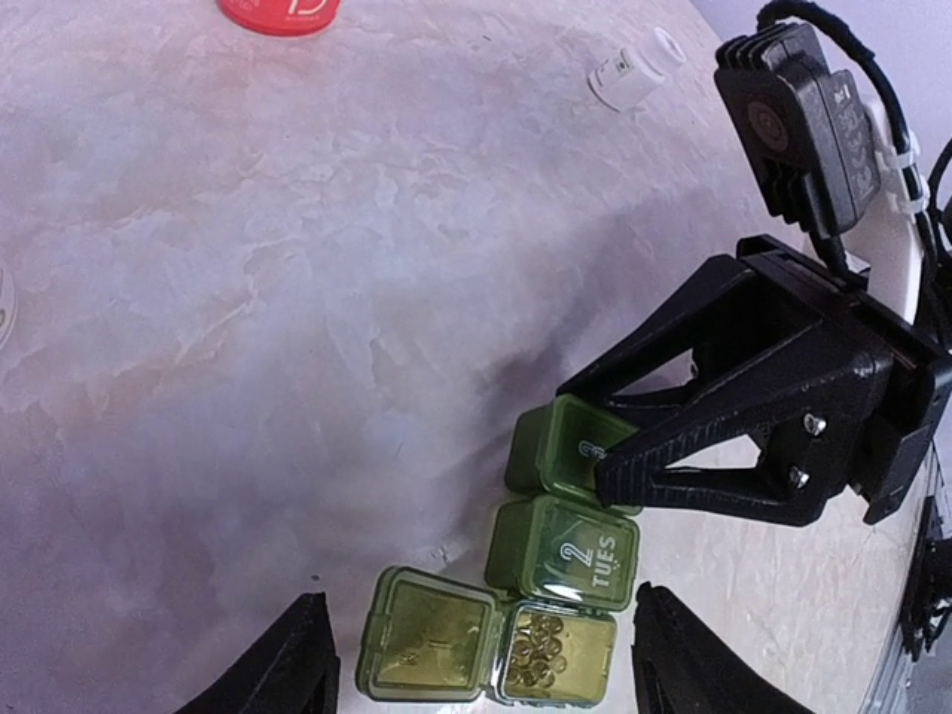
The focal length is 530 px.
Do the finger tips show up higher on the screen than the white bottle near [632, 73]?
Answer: no
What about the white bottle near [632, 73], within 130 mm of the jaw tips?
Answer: no
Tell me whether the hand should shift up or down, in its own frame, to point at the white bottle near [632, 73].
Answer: up
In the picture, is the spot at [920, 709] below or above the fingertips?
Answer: below
